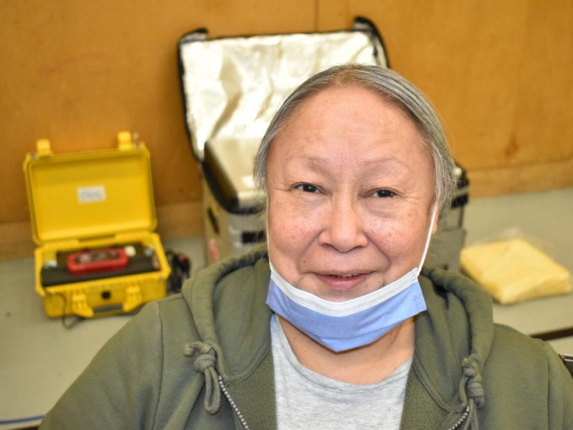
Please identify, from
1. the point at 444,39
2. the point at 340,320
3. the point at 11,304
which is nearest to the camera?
the point at 340,320

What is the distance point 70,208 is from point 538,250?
171cm

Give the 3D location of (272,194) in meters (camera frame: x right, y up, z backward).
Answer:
(-0.02, 0.03, -1.18)

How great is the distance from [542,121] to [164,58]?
1.70 meters

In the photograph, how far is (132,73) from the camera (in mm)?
2626

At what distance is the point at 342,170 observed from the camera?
3.63ft

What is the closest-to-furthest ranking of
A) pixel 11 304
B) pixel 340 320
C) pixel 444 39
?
pixel 340 320
pixel 11 304
pixel 444 39

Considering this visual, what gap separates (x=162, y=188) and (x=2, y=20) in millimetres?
828

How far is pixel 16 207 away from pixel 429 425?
2003 mm

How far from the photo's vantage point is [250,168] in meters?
2.20

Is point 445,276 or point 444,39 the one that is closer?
point 445,276

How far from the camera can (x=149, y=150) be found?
2.76 metres

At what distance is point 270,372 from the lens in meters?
1.17

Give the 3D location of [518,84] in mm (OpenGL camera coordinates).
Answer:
(1008, 567, -3084)

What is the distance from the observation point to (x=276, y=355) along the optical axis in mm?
1211

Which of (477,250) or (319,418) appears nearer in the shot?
(319,418)

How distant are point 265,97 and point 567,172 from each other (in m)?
1.58

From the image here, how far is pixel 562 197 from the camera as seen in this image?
10.6 ft

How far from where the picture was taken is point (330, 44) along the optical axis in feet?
8.65

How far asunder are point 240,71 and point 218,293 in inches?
57.6

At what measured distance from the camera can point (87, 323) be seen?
2.34 meters

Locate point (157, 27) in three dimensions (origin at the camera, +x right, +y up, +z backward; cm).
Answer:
(-47, 68, -259)

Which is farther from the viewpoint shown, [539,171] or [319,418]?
[539,171]
